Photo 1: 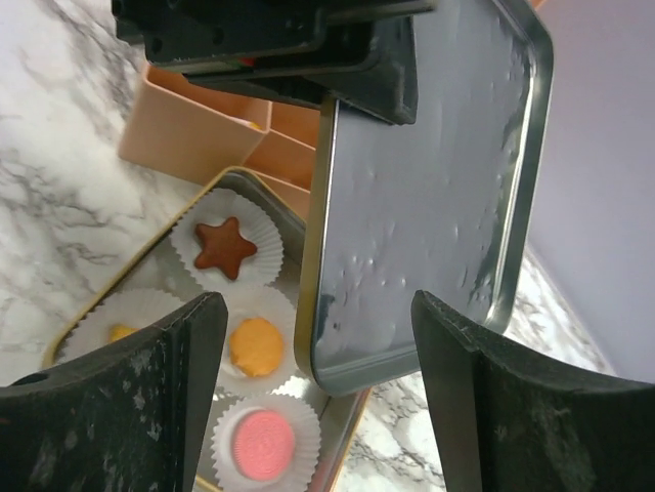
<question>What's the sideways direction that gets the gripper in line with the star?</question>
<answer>Left</answer>
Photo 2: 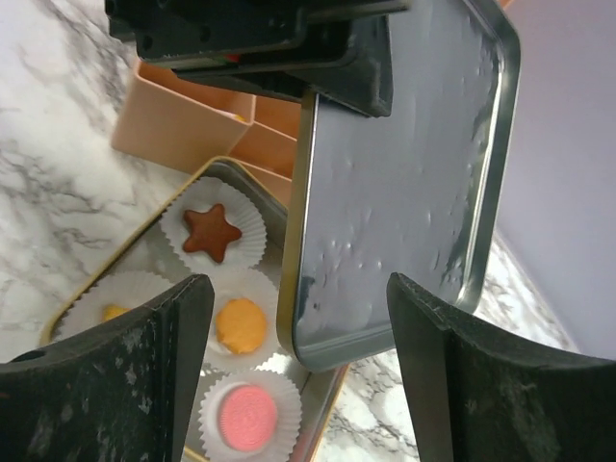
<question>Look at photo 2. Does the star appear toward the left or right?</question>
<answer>Left</answer>
